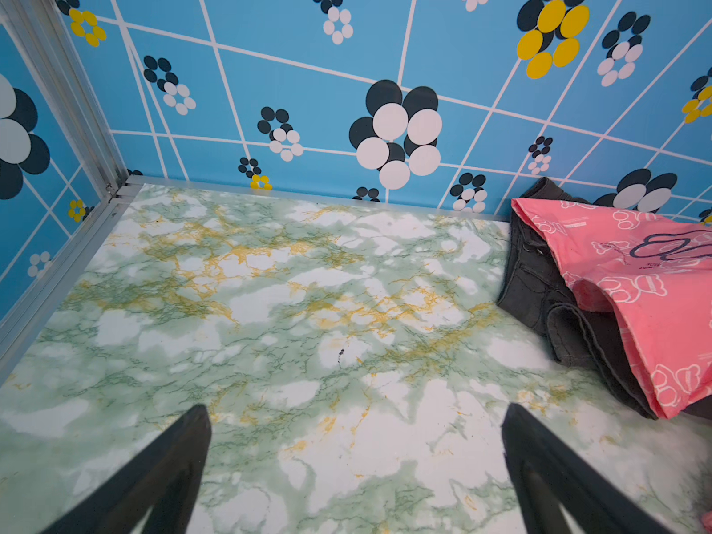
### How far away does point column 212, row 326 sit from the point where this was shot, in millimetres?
350 millimetres

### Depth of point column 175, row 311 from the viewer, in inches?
14 inches

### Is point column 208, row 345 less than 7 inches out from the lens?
no

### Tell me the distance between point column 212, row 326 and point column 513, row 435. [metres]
0.34 metres

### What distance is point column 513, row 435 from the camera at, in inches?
4 inches

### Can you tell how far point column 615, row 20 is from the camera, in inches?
15 inches

